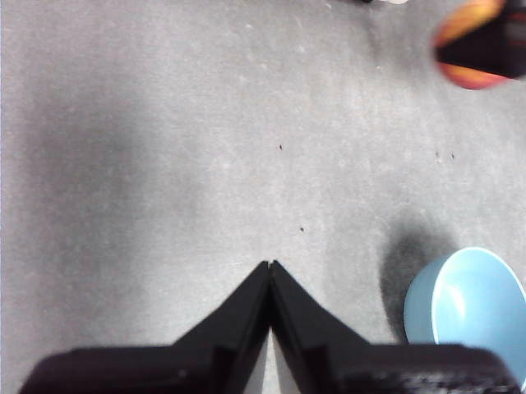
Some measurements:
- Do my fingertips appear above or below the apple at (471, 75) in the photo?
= below
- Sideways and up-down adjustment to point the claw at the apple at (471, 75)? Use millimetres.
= right by 159 / up by 57
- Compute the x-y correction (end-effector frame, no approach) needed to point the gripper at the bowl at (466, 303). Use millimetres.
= right by 185 / down by 147
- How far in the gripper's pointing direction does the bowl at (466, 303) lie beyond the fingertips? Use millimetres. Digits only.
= 192
